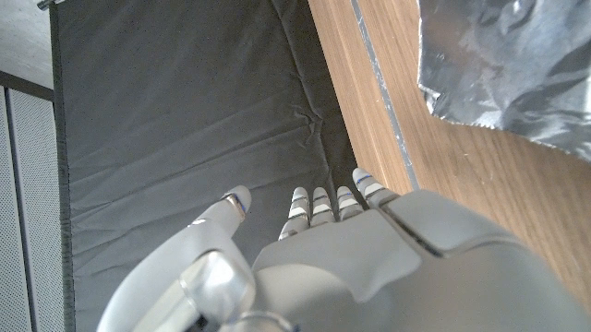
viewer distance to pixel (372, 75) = 28.9 cm
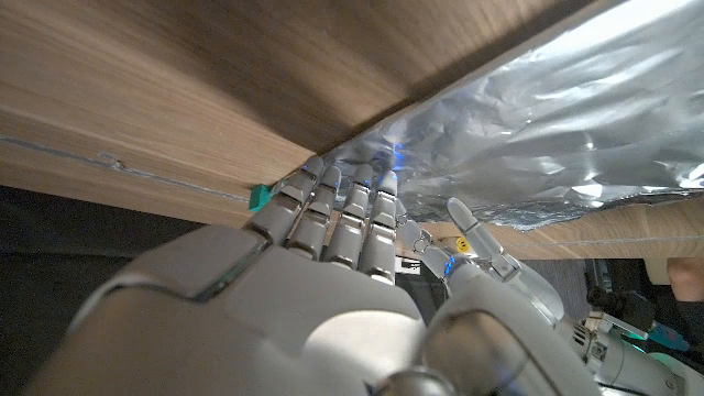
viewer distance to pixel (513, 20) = 9.0 cm
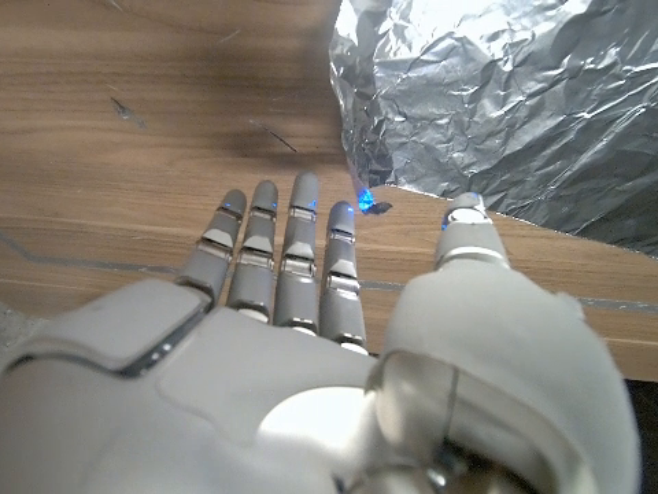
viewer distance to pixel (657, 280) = 31.0 cm
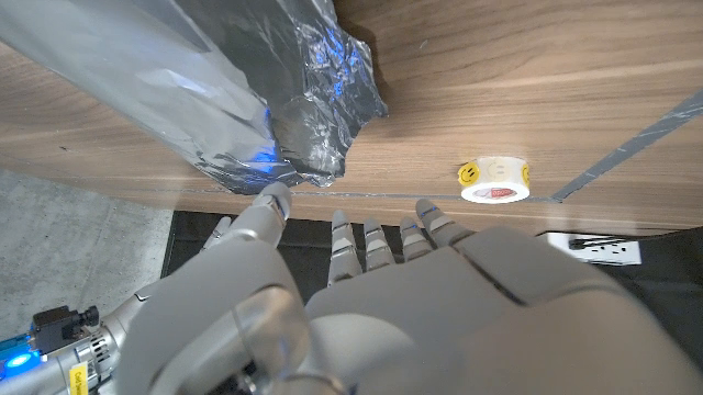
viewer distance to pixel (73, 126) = 33.5 cm
